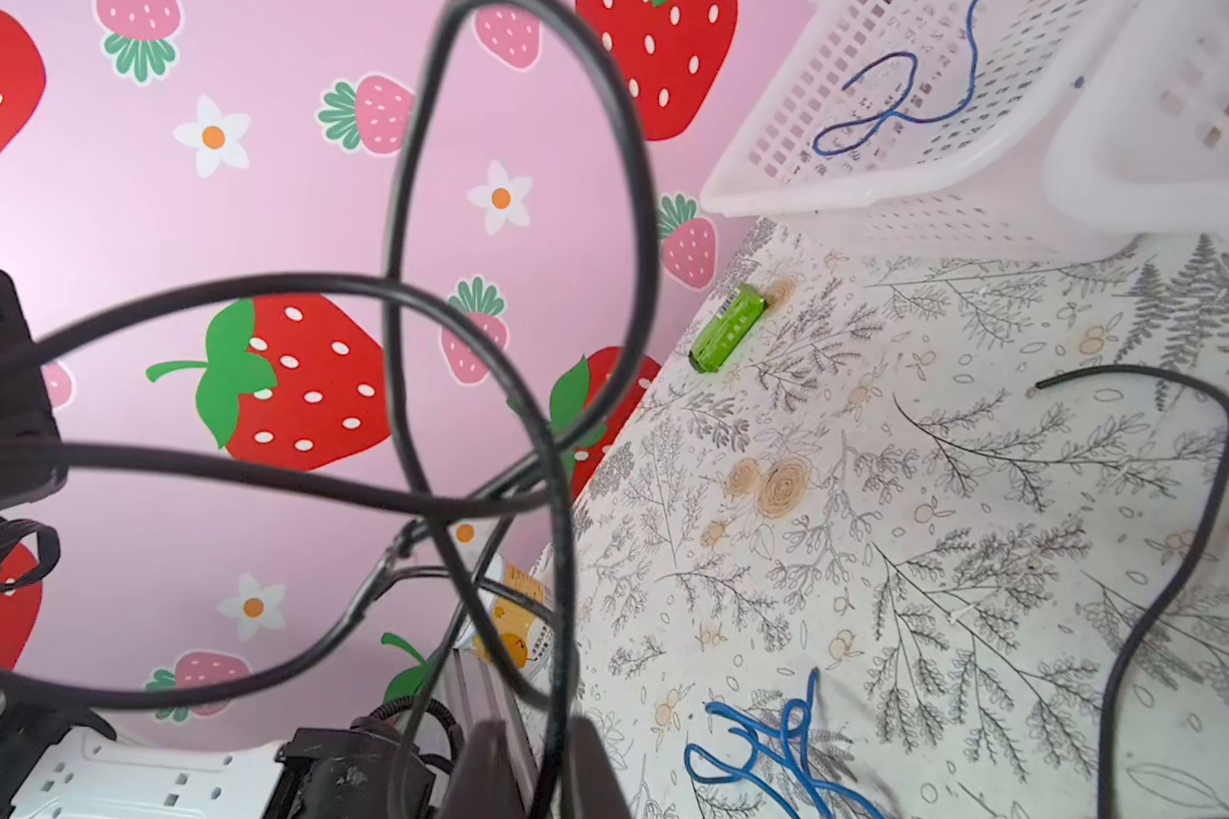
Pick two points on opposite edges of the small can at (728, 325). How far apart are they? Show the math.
Physical span ~ 7.4 cm
Edge pixels: (696, 368), (756, 291)
Span in pixels = sqrt((756 - 696)**2 + (368 - 291)**2) = 98 px
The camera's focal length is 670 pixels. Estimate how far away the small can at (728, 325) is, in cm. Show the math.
Depth = focal length * physical span / span in pixels = 670 * 7.4 / 98 = 50.6 cm
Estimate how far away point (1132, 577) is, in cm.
22.4
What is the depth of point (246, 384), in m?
0.623
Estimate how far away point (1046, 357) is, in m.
0.299
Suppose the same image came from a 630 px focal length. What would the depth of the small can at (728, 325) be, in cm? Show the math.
Depth = focal length * physical span / span in pixels = 630 * 7.4 / 98 = 47.6 cm
